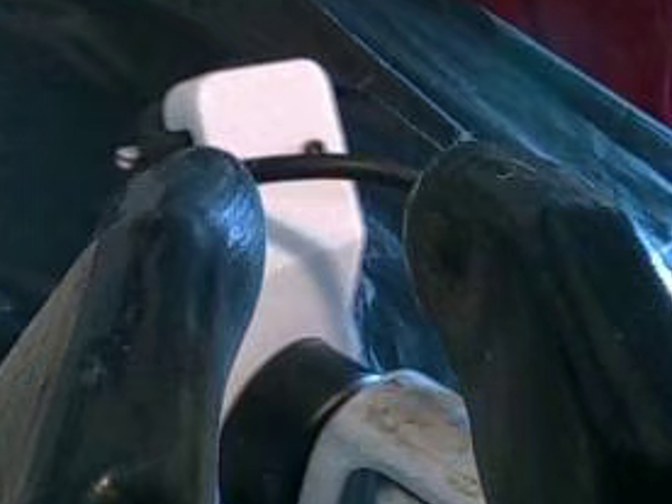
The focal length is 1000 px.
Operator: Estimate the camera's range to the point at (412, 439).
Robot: Roughly 0.229 m.
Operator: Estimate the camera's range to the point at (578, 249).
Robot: Roughly 0.076 m.
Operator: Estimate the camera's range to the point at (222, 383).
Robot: Roughly 0.076 m.
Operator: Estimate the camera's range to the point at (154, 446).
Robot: Roughly 0.064 m.
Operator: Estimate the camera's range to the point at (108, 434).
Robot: Roughly 0.064 m.
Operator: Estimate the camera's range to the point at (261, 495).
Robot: Roughly 0.246 m.
